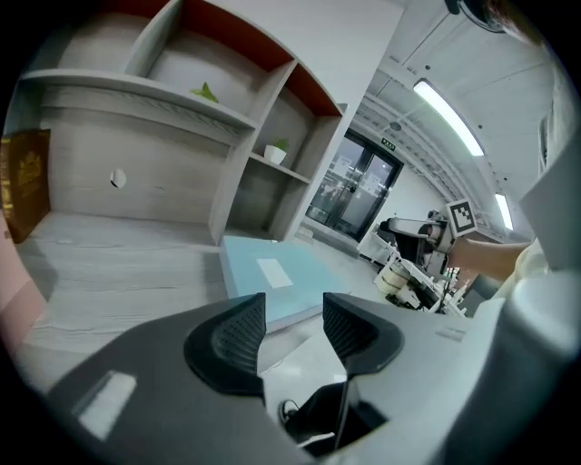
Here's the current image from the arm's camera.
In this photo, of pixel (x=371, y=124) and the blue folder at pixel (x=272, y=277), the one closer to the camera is the blue folder at pixel (x=272, y=277).
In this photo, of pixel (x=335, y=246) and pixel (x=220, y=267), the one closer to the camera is pixel (x=220, y=267).
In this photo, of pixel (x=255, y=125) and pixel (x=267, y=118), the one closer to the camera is pixel (x=255, y=125).
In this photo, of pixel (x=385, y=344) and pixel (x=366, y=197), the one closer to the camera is pixel (x=385, y=344).
